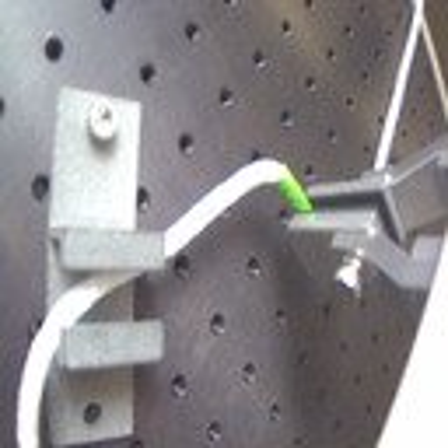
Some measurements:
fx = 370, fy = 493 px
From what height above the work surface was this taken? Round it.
It's 0.12 metres up.
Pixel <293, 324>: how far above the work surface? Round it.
It's 0.00 metres up.
